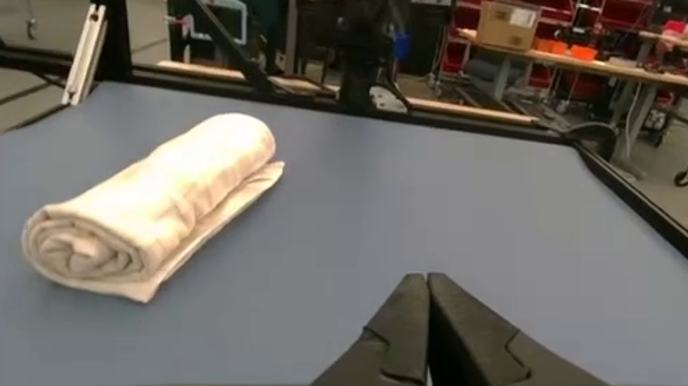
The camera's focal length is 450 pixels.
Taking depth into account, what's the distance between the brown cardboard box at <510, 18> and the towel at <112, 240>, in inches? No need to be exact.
My estimate is 104 inches.
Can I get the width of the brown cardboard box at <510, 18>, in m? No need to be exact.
The brown cardboard box at <510, 18>: about 0.30 meters.
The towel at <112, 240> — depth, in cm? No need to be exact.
Looks like 26 centimeters.
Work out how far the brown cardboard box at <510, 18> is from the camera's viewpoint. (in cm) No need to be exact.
About 249 centimeters.
